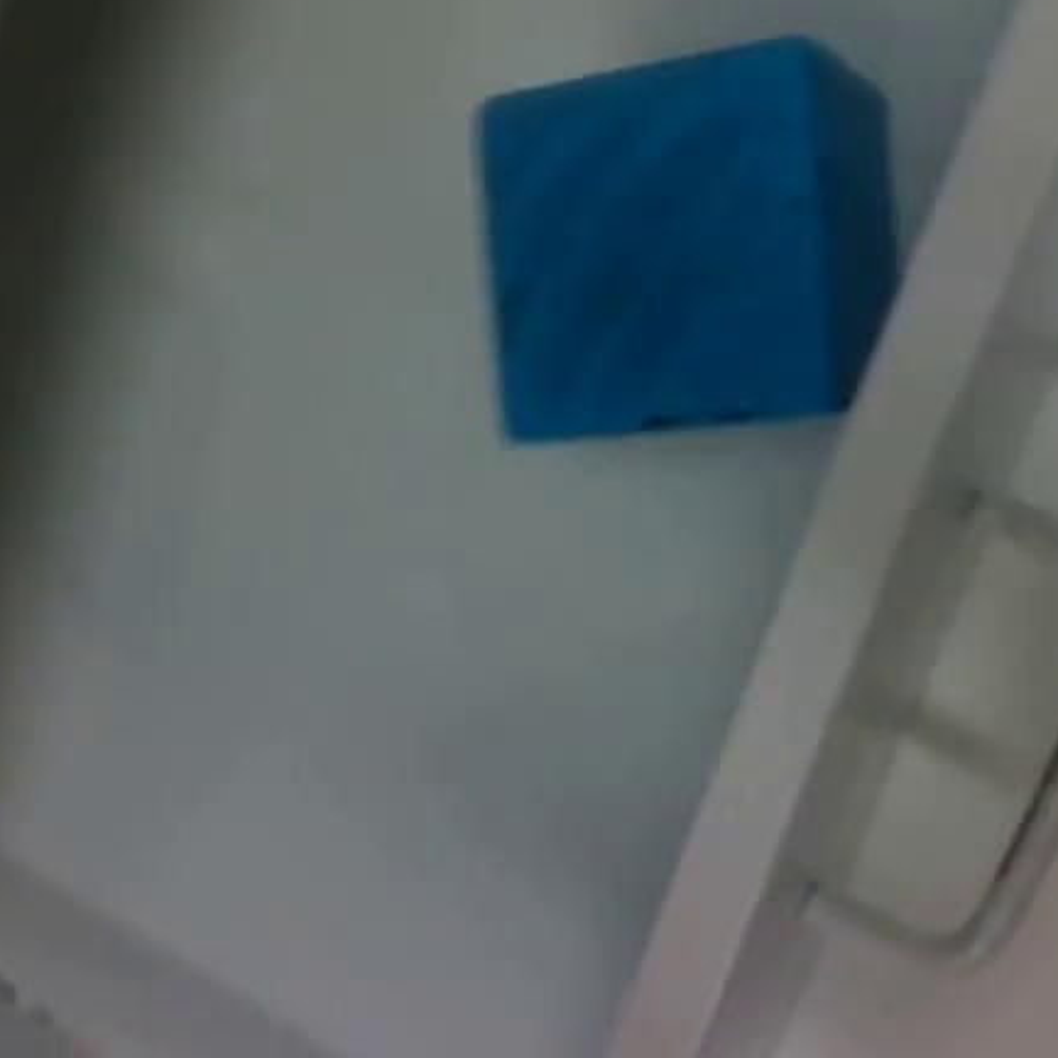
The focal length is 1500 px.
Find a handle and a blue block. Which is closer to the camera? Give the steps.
Handle: at (1027, 525), depth ≈ 23.9 cm
Blue block: at (689, 211), depth ≈ 20.3 cm
Comparison: 20.3 < 23.9
Closer: blue block
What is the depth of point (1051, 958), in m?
0.238
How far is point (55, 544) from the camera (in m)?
0.315
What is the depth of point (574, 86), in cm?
20.9
